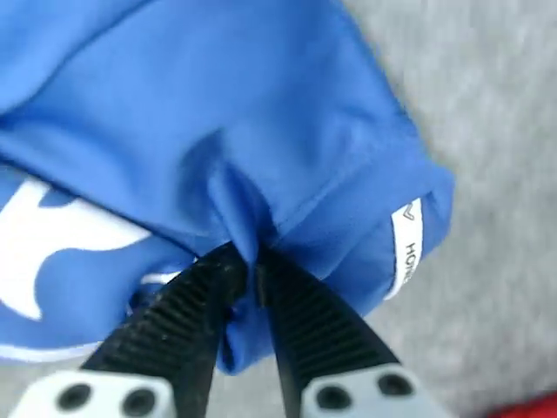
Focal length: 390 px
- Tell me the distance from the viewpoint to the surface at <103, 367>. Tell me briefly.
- In camera coordinates, the surface at <103, 367> has a depth of 8.2 centimetres.
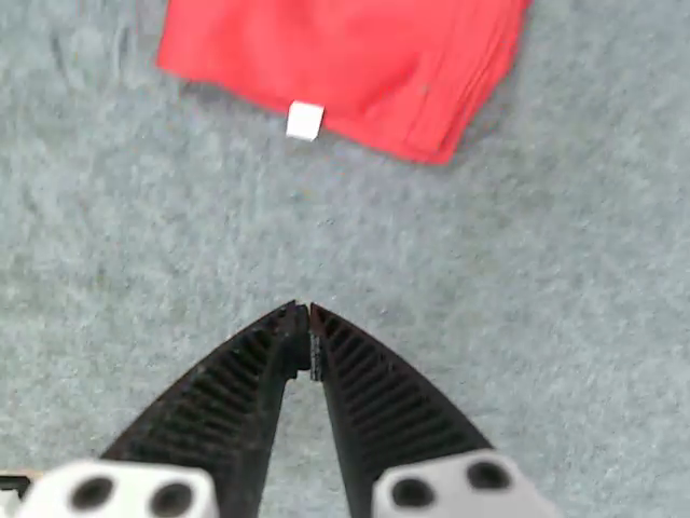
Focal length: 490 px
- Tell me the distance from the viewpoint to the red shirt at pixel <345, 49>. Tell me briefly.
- In camera coordinates, the red shirt at pixel <345, 49> has a depth of 22.6 centimetres.
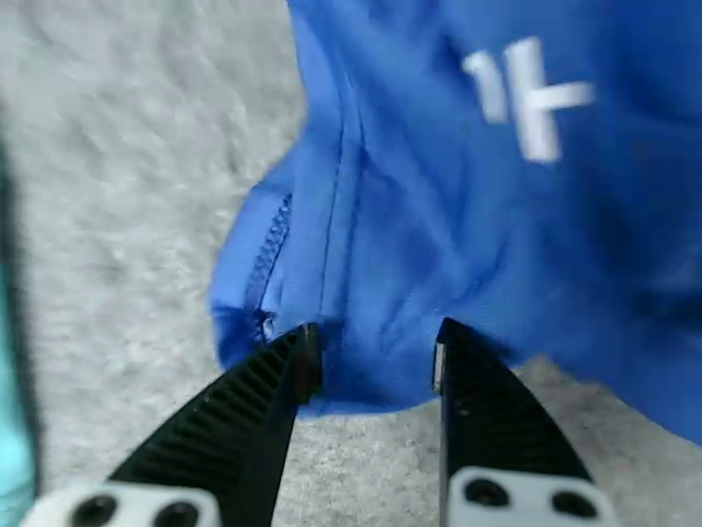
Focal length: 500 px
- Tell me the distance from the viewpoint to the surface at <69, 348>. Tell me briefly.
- In camera coordinates, the surface at <69, 348> has a depth of 16.1 centimetres.
